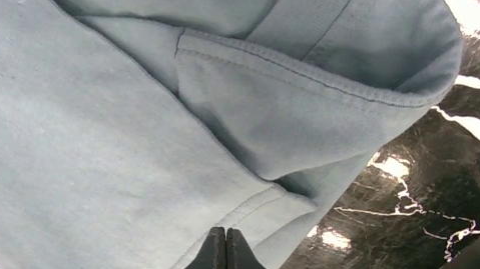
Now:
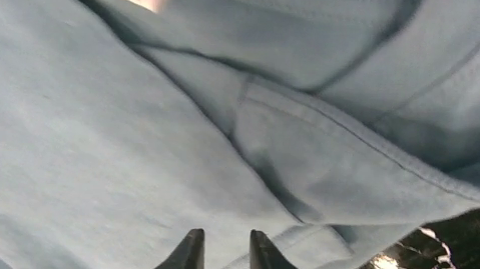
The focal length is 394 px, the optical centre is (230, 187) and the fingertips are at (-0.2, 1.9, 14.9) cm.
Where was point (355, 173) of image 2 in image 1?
[292, 108]
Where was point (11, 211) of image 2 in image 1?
out of view
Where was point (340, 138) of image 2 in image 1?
[270, 74]
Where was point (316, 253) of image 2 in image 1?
[280, 213]
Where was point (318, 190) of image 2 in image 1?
[261, 131]
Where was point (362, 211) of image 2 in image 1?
[305, 144]
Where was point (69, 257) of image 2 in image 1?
[50, 255]
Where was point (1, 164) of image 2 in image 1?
out of view
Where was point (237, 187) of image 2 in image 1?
[190, 141]
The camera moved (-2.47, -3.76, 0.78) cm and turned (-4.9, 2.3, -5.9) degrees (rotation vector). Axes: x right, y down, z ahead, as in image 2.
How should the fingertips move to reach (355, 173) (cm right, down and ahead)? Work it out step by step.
Match in image 1: (292, 108)
Lens distortion: small
Corrected for the turn = (292, 108) rotated by (4.9, -2.3, 5.9) degrees = (287, 79)
Disparity in y = 79 − 173 = -94 px
Pixels from centre = 79 − 187 = -108 px
Depth = (focal length × move down − pixels from centre × move ahead) / disparity = (394 × (-3.76) − (-108) × 0.78) / (-94) = (-1481.44 − (-84.24)) / (-94) = -1397.2 / (-94) = 14.9 cm
Right of the camera = (x − centre x) × depth / focal length = (355 − 230) × 14.9 / 394 = 4.7 cm
Down from the camera = (y − centre y) × depth / focal length = (173 − 187) × 14.9 / 394 = -0.5 cm
Offset = (right, down, depth) − fingertips = (4.7, -0.5, 14.9) − (-0.2, 1.9, 14.9) = (4.9, -2.4, 0.0) cm
Between the fingers? no
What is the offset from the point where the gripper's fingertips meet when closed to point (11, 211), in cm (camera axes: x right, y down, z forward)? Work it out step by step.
Match in image 1: out of view, so can't triangulate
Estimated depth ≈ 22.2 cm
Right of the camera ≈ -12.5 cm
Down from the camera ≈ 1.4 cm
Offset = (right, down, depth) − fingertips = (-12.5, 1.4, 22.2) − (-0.2, 1.9, 14.9) = (-12.3, -0.5, 7.3) cm
Between the fingers? no
